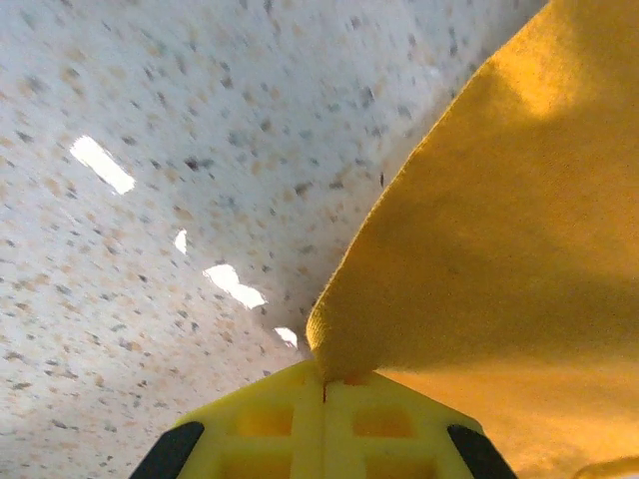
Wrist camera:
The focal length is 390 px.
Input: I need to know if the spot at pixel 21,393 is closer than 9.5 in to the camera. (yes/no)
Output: yes
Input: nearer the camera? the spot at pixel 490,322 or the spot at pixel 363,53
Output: Looks like the spot at pixel 363,53.
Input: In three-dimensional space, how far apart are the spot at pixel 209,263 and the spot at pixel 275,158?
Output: Looks like 1.4 in.
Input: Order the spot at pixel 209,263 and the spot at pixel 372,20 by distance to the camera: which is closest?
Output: That would be the spot at pixel 372,20.
